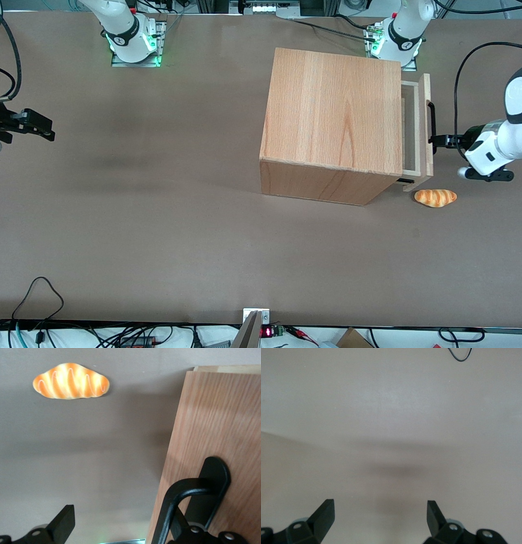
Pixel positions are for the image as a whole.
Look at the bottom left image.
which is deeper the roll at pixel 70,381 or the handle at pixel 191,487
the roll
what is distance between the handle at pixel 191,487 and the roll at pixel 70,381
264 mm
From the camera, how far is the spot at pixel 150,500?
483 mm
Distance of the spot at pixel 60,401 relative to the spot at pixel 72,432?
69 mm
